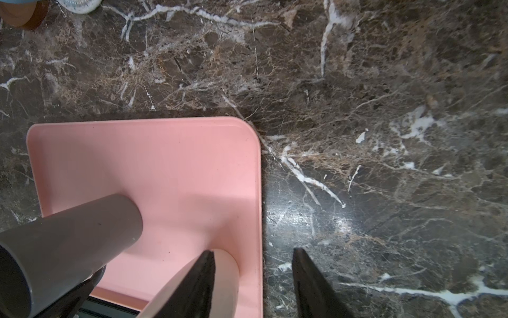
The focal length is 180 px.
right shift needed to reach the grey cup seen at <69, 242>? -> no
Question for the scene: gripper goes 30 millimetres ahead in its facing direction — is the grey cup seen at <69, 242> still beyond it? -> yes
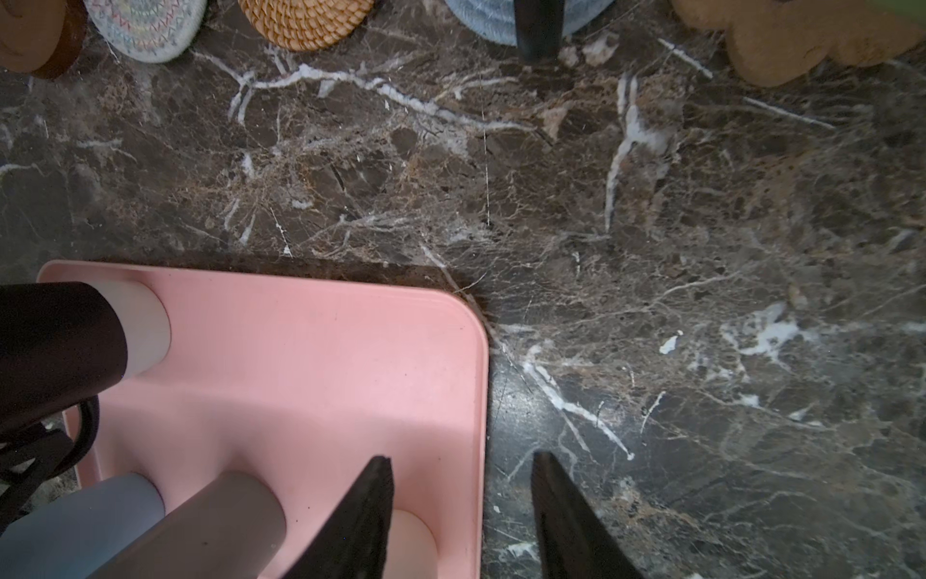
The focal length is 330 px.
right shift needed to reach the paw-shaped coaster seen at <801, 39>? -> yes
Question for the scene: gripper goes 60 millimetres ahead in its facing direction — is the paw-shaped coaster seen at <801, 39> still beyond it? -> yes
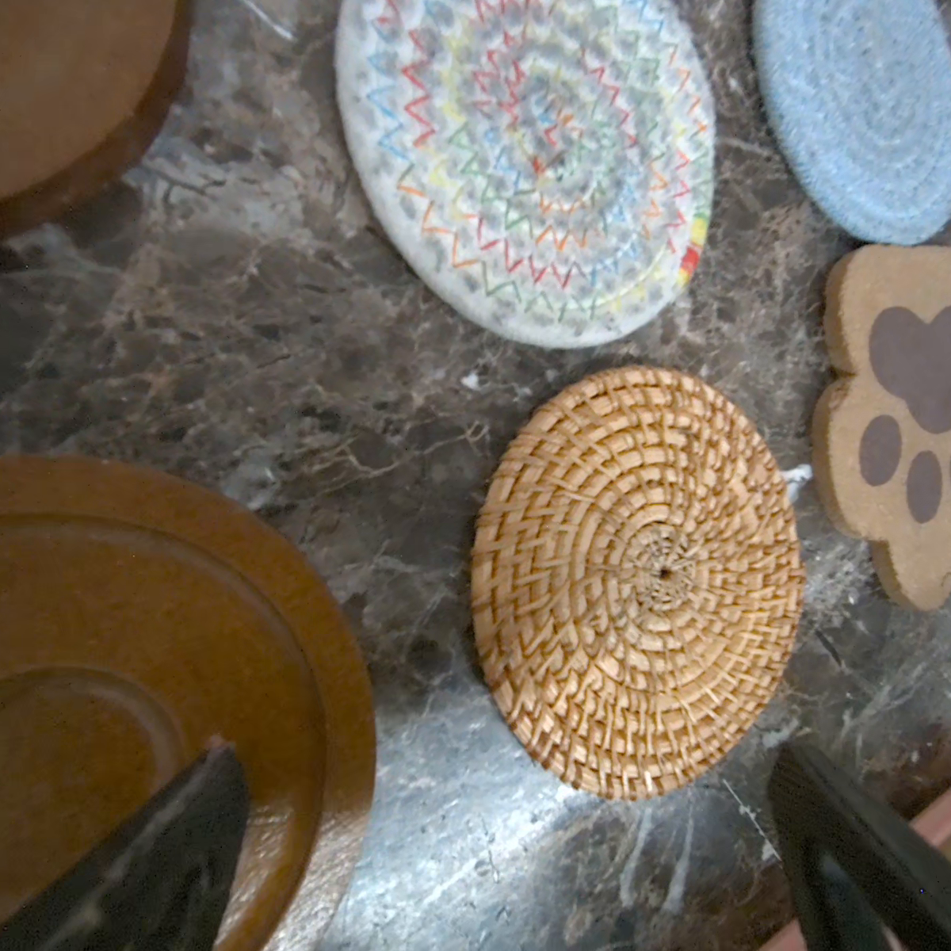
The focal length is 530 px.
right shift needed to reach the rattan coaster seen at <635, 577>? -> yes
Question for the scene: gripper goes 100 millimetres ahead in its facing direction — is the rattan coaster seen at <635, 577> still beyond it? -> no
